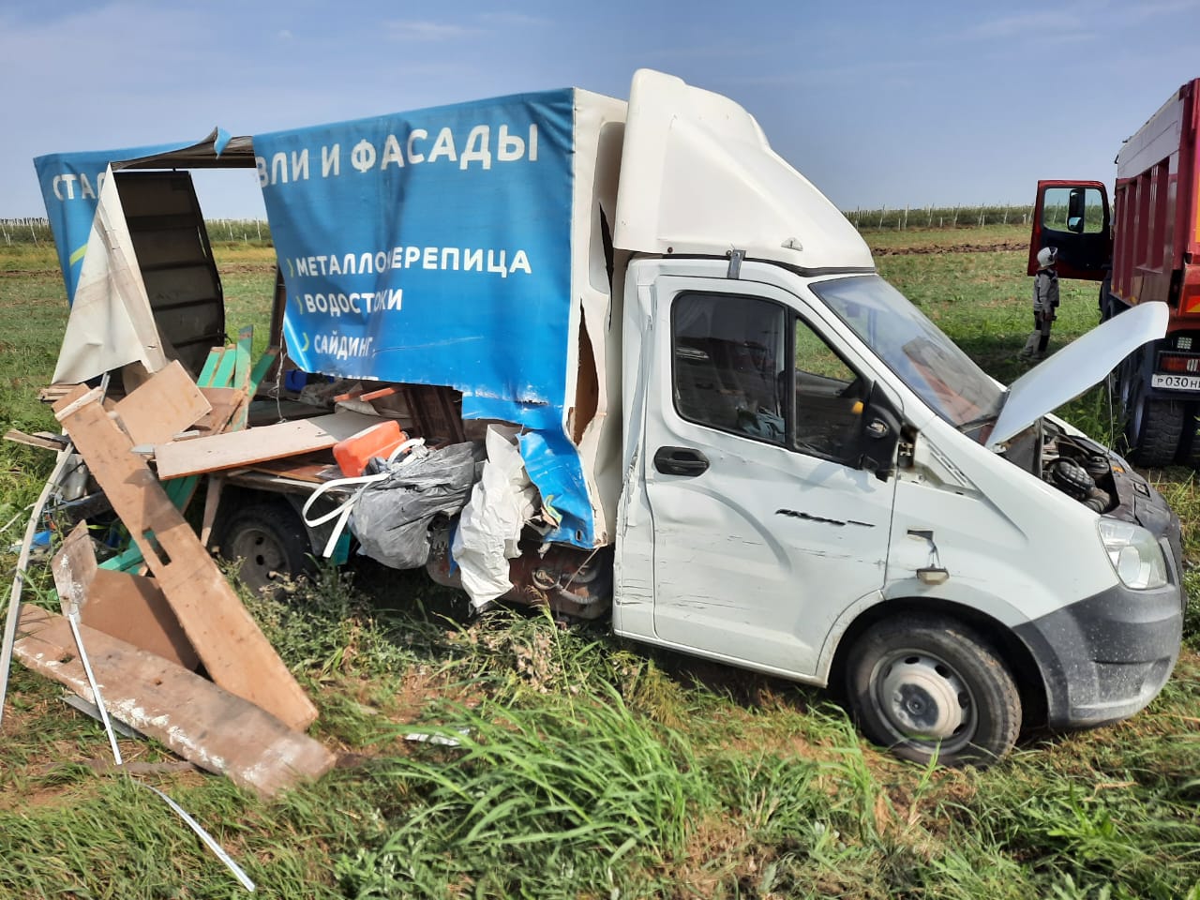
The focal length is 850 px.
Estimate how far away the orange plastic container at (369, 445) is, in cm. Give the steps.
Endpoints: (338, 467), (405, 433)
Physical size ≈ 38.6 cm
Size in the image = √((405 − 338)² + (467 − 433)²) = 75 px
Distance = focal length × physical size / size in the image = 850 × 38.6 / 75 = 437.5 cm
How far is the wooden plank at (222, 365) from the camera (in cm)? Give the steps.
Endpoints: (220, 348), (220, 388)
Physical size ≈ 27.4 cm
Size in the image = 388 − 348 = 40 px
Distance = focal length × physical size / size in the image = 850 × 27.4 / 40 = 582.2 cm
